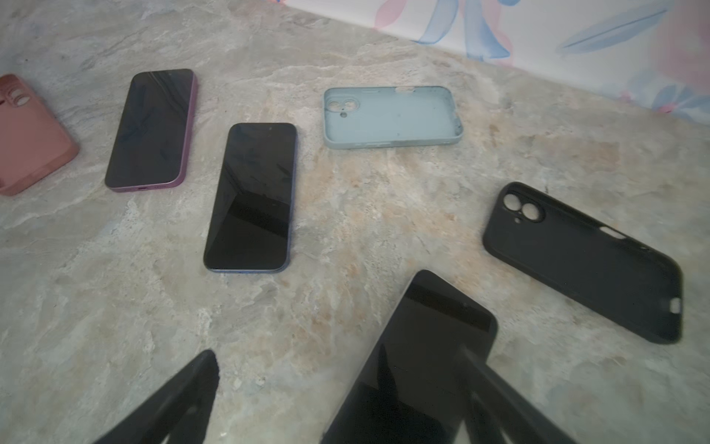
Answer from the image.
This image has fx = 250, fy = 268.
In the plane at right angles to the fingers, the tool must move to align with the pale blue phone case at (x=390, y=116) by 64 millimetres right and 62 millimetres up.
The left-right offset of the purple phone at (x=151, y=145) with respect to the end effector is 183 millimetres left.
Distance from the fingertips to the dark phone at (x=250, y=225): 152 millimetres.
For alignment with the matte black phone case at (x=615, y=275), the direction of travel is right.
The forward distance from the fingertips along the gripper's axis to the matte black phone case at (x=615, y=275) is 103 millimetres.
